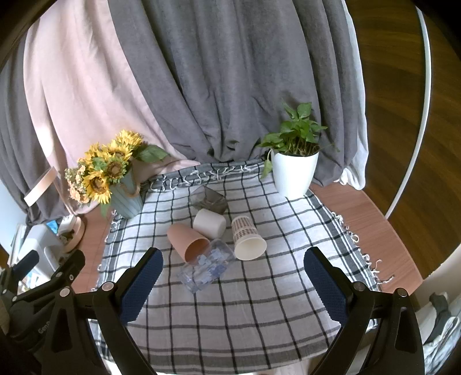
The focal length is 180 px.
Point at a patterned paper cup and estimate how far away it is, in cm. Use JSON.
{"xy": [250, 245], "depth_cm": 37.1}
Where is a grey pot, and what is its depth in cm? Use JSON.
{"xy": [127, 206], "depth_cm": 51.2}
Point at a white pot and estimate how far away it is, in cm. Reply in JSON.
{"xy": [293, 172], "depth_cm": 45.5}
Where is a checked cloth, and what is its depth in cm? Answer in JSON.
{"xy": [263, 317], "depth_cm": 29.0}
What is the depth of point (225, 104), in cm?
47.5
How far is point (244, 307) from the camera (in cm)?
31.1
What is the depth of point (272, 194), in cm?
55.6
